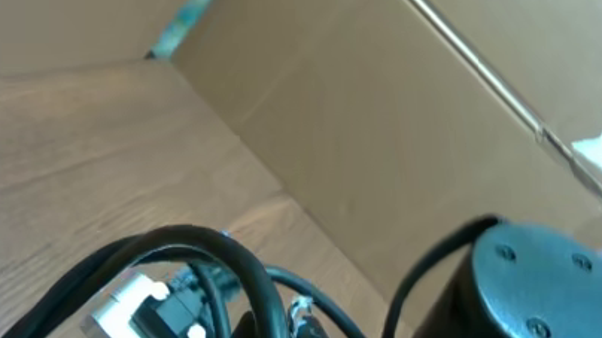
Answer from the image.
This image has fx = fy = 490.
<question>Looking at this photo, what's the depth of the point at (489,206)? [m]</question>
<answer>I'd say 0.876 metres.</answer>
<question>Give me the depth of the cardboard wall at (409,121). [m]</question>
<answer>Its depth is about 0.885 metres.</answer>
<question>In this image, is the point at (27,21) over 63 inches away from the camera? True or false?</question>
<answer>False.</answer>
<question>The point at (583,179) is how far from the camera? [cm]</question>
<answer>80.7 centimetres, roughly.</answer>
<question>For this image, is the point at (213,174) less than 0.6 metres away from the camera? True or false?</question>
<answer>False.</answer>
